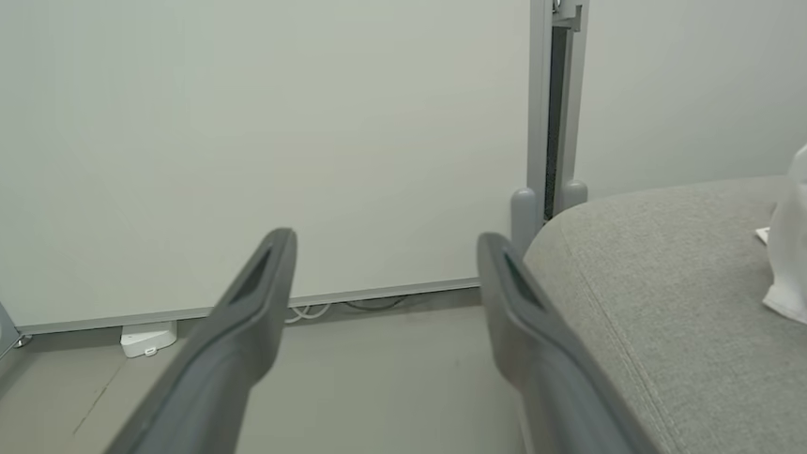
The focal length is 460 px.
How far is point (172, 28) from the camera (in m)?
0.601
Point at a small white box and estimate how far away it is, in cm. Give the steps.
Location: (145, 338)
Edges: (120, 342), (175, 336)
Apparent size = sqrt((175 - 120)**2 + (342 - 336)**2) = 55 px
Physical size ~ 9.8 cm
Depth = focal length * physical size / apparent size = 460 * 9.8 / 55 = 82.0 cm
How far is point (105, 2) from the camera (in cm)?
58.4
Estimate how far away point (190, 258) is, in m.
0.768
